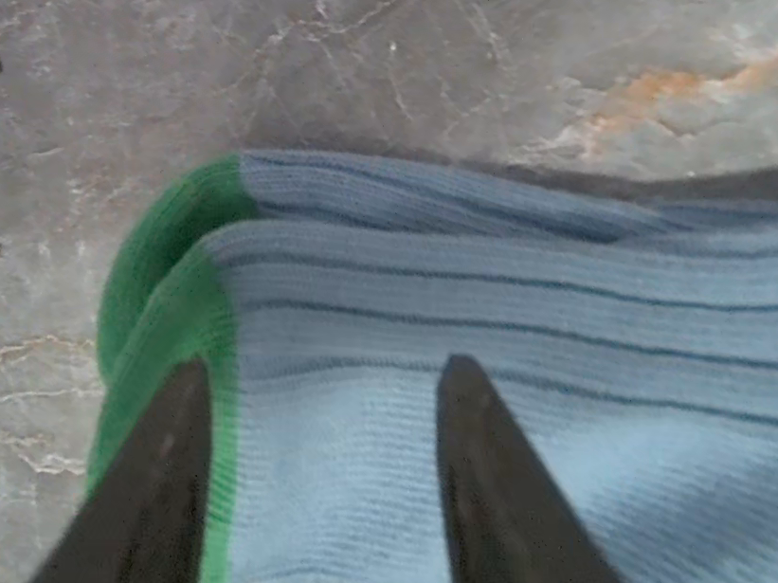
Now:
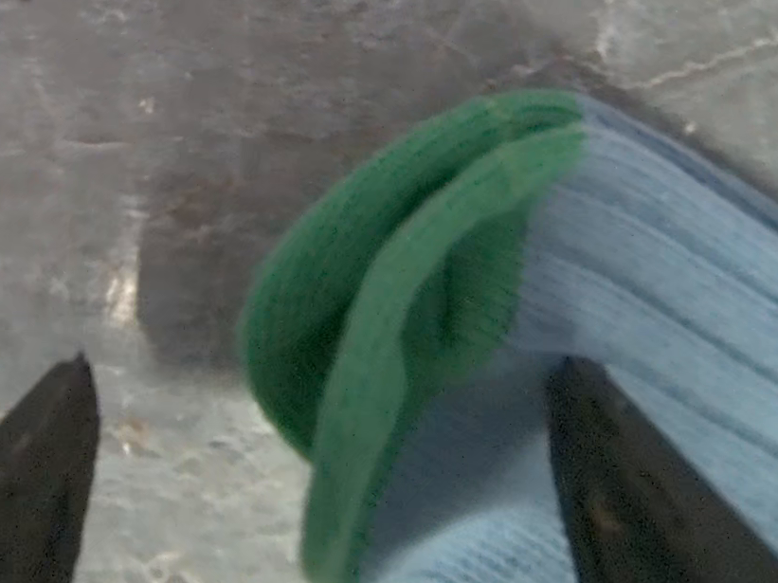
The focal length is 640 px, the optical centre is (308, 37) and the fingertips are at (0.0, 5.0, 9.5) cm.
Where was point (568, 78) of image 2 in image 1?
[304, 35]
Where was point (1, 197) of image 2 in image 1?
[5, 198]
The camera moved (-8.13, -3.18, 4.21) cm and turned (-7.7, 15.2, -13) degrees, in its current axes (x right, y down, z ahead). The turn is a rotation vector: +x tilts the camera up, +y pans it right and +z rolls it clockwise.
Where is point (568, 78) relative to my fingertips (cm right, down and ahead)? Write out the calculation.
Match in image 1: (304, 35)
Lens distortion: small
With the camera's turn undone = (304, 35) rotated by (7.7, -15.2, 13) degrees = (141, -74)
Parallax in x = 141 - 568 = -427 px
Pixels from centre = 141 - 308 = -167 px
Depth = (focal length · move right - pixels from centre · move ahead) / parallax = (640 · (-8.13) - (-167) · 4.21) / (-427) = (-5203.2 - (-703.07)) / (-427) = -4500.13 / (-427) = 10.5 cm
Right of the camera = (x - centre x) · depth / focal length = (568 - 308) · 10.5 / 640 = 4.3 cm
Down from the camera = (y - centre y) · depth / focal length = (78 - 37) · 10.5 / 640 = 0.7 cm
From the fingertips = (right, down, depth) - fingertips = (4.3, 0.7, 10.5) - (0.0, 5.0, 9.5) = (4.3, -4.3, 1.0) cm
Between the fingers? no
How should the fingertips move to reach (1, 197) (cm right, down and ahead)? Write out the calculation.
Match in image 1: (5, 198)
Lens distortion: small
With the camera's turn undone = (5, 198) rotated by (7.7, -15.2, 13) degrees = (-255, 26)
Parallax in x = -255 - 1 = -256 px
Pixels from centre = -255 - 308 = -563 px
Depth = (focal length · move right - pixels from centre · move ahead) / parallax = (640 · (-8.13) - (-563) · 4.21) / (-256) = (-5203.2 - (-2370.23)) / (-256) = -2832.97 / (-256) = 11.1 cm
Right of the camera ≈ -5.3 cm
Down from the camera ≈ 2.6 cm
From the fingertips = (right, down, depth) - fingertips = (-5.3, 2.6, 11.1) - (0.0, 5.0, 9.5) = (-5.3, -2.4, 1.6) cm
Between the fingers? no
